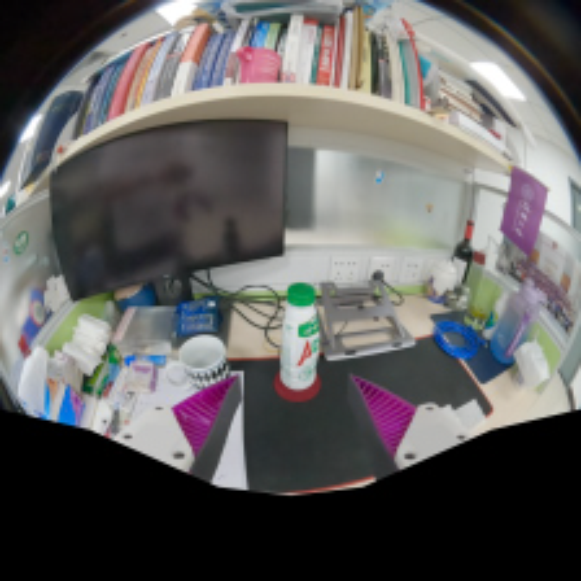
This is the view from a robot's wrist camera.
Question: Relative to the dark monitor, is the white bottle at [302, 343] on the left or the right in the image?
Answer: right

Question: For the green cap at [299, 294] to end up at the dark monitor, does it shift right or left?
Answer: left

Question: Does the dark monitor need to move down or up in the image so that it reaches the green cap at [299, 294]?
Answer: down

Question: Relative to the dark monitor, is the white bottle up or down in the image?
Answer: down

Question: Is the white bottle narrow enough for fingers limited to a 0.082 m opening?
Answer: yes

